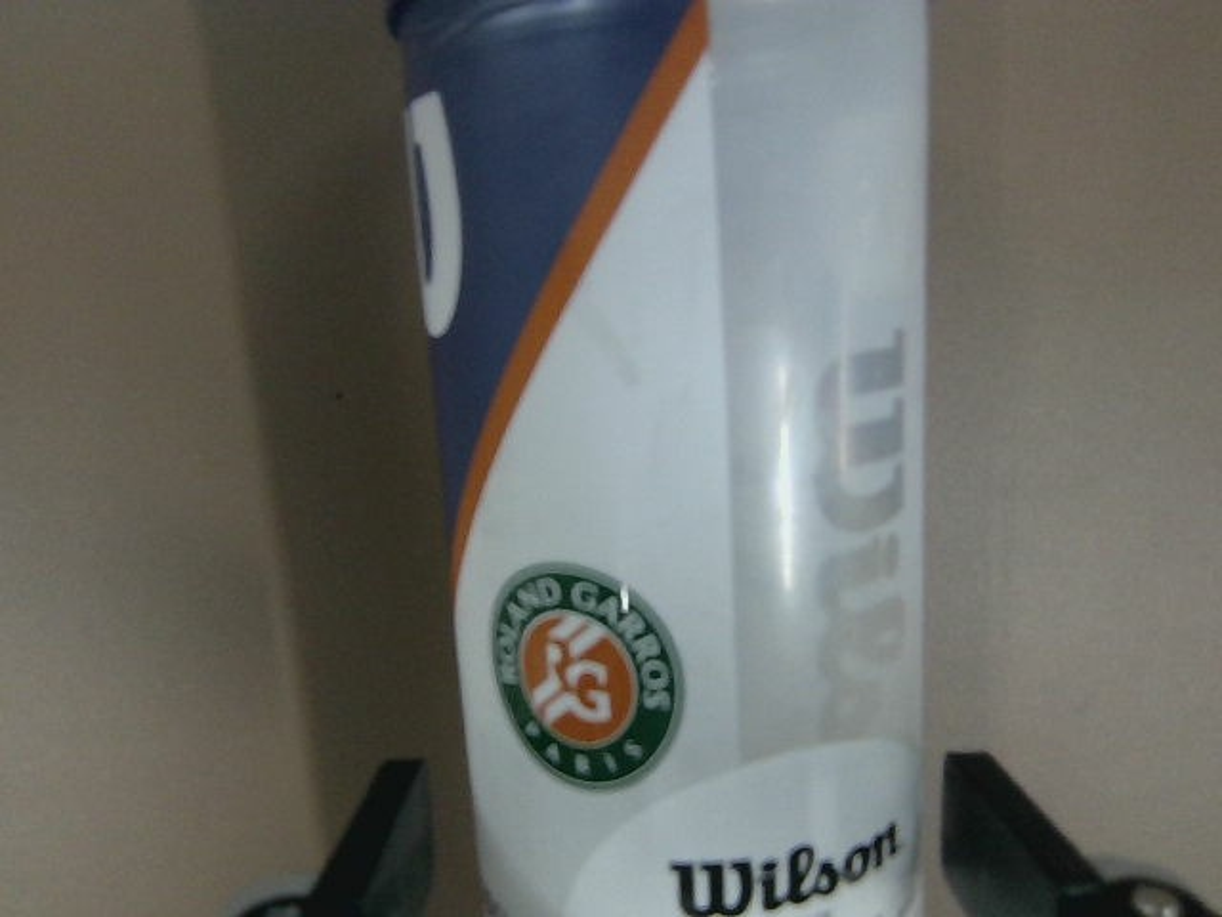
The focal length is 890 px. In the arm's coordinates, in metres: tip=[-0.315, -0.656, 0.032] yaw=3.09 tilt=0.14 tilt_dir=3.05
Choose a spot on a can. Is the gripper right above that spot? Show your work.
Can: at (669, 195)
Spot straight below the gripper: (653, 718)
Error right in the image: about -0.010 m
Error up in the image: about 0.094 m
Image right, in the arm's axes = (cos(yaw), sin(yaw)) = (cos(3.09), sin(3.09)) = (-0.999, 0.052)
Image up, in the arm's axes = (-sin(yaw), cos(yaw)) = (-0.052, -0.999)
Move = error right * image right + error up * image up = -0.010 * (-0.999, 0.052) + 0.094 * (-0.052, -0.999) = (0.005, -0.094) m
Goal = tip + move = (-0.315, -0.656) + (0.005, -0.094) = (-0.310, -0.750) m
Length of the move = sqrt(0.005^2 + (-0.094)^2) = 0.094 m
Lined up (within 0.02 m)? 0.094 >= 0.02, so no
